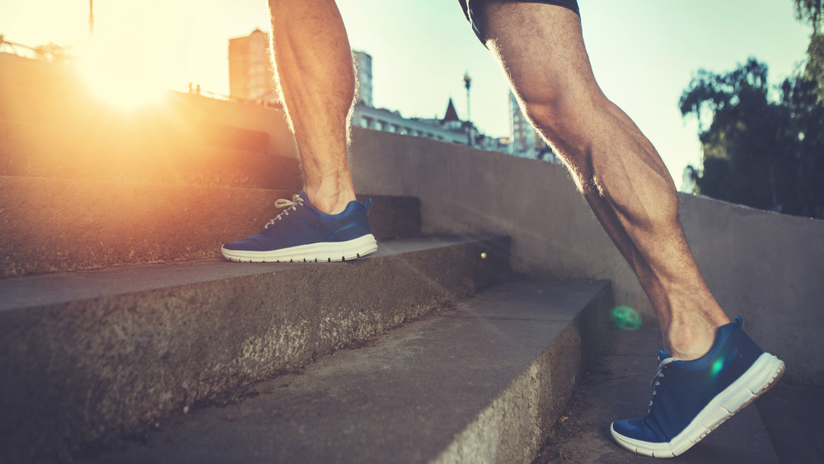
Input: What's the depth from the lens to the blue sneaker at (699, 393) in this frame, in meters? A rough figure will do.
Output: 0.91 meters
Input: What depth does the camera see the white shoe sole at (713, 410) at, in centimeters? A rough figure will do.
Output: 91 centimeters
